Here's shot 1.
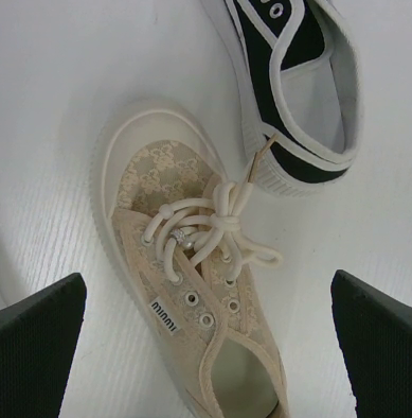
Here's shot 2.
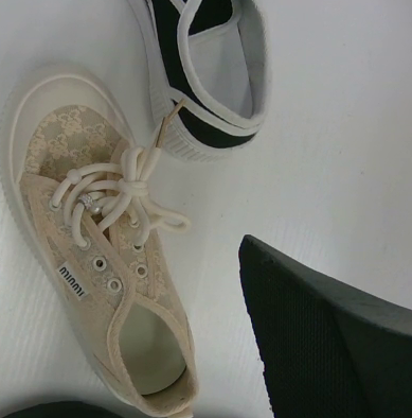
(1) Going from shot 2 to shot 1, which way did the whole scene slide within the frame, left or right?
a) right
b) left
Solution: a
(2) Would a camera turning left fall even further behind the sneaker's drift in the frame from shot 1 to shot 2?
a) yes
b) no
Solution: b
